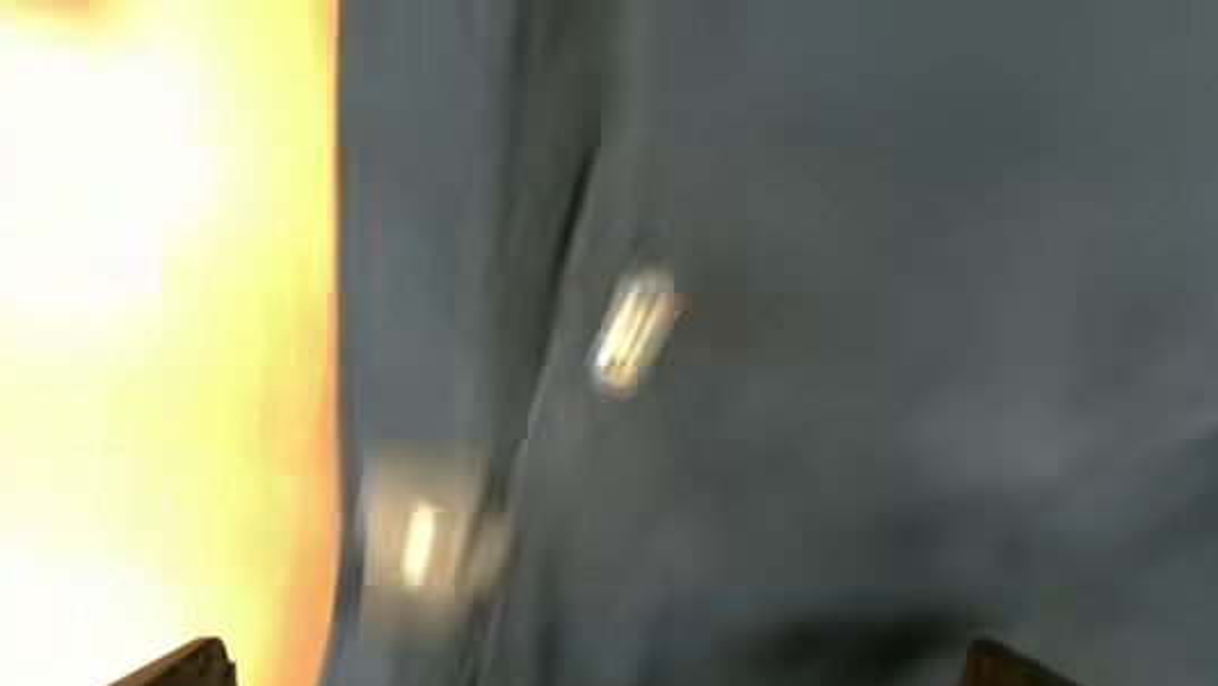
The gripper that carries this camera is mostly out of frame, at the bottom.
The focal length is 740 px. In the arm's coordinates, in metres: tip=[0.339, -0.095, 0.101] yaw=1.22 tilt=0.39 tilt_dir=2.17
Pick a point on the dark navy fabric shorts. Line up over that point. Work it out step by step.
Dark navy fabric shorts: pixel (901, 344)
Where the gripper would land: (503, 475)
Gap right in the image: about 0.124 m
Gap up in the image: about 0.036 m
Image right, in the arm's axes = (cos(yaw), sin(yaw)) = (cos(1.22), sin(1.22)) = (0.344, 0.939)
Image up, in the arm's axes = (-sin(yaw), cos(yaw)) = (-0.939, 0.344)
Move = gap right * image right + gap up * image up = 0.124 * (0.344, 0.939) + 0.036 * (-0.939, 0.344) = (0.009, 0.129) m
New position = tip + move = (0.339, -0.095) + (0.009, 0.129) = (0.348, 0.034) m
Distance to move = sqrt(0.009^2 + 0.129^2) = 0.129 m
Lined up before moving (within 0.02 m)? 0.129 >= 0.02, so no
